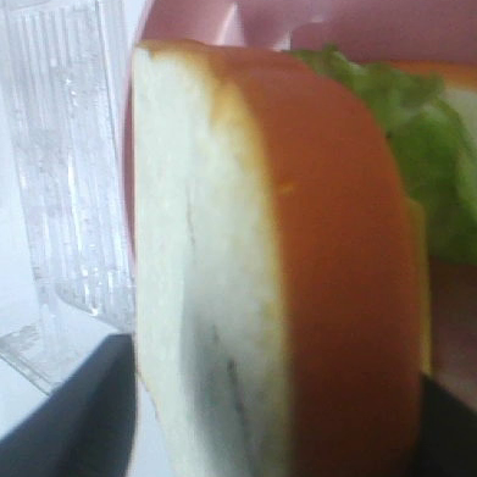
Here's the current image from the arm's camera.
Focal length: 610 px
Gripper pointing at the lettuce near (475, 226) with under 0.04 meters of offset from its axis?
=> nope
